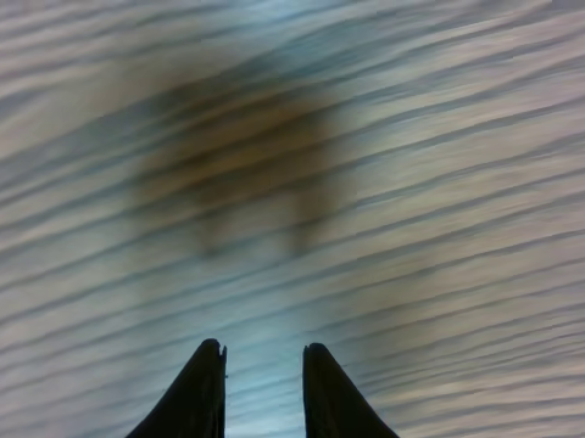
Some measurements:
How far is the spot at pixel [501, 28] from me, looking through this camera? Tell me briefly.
Looks like 10.6 centimeters.

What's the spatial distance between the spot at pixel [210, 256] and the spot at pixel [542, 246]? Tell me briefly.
Looks like 10.4 centimeters.

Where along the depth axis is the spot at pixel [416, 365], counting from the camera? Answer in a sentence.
I'd estimate 13.6 centimeters.

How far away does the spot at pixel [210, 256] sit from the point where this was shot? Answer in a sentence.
I'd estimate 11.7 centimeters.

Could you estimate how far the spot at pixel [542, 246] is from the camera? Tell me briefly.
About 12.7 centimeters from the camera.

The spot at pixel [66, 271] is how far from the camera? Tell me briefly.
Roughly 11.4 centimeters.

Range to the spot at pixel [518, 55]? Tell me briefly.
Close to 10.8 centimeters.

